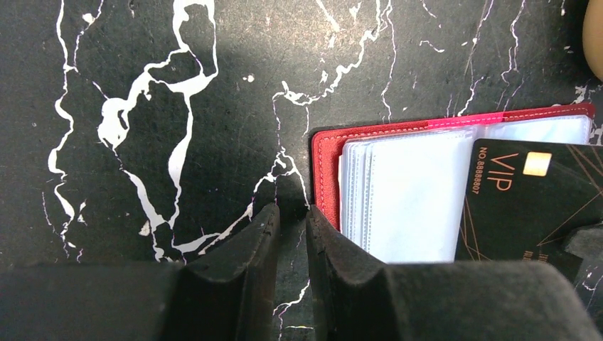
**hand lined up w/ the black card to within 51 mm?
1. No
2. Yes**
1.

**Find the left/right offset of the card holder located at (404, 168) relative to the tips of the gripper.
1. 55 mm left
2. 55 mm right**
2.

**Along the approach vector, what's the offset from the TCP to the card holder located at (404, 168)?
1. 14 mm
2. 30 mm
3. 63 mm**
1.

